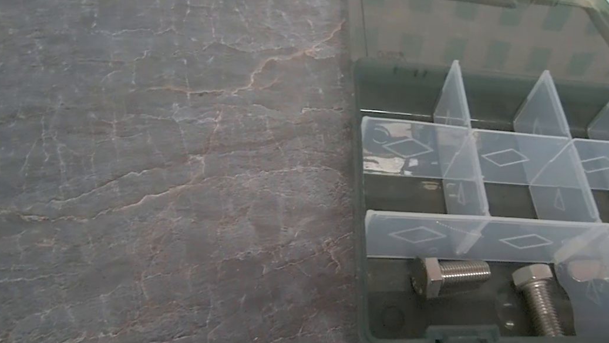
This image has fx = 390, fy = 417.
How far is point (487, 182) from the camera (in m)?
0.311
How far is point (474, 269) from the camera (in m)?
0.258
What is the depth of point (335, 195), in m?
0.291
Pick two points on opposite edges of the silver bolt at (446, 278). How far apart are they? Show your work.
Real span ≈ 5.0 cm
Edge pixels: (411, 277), (484, 281)
Span in the image = √((484 - 411)² + (281 - 277)²) = 73 px
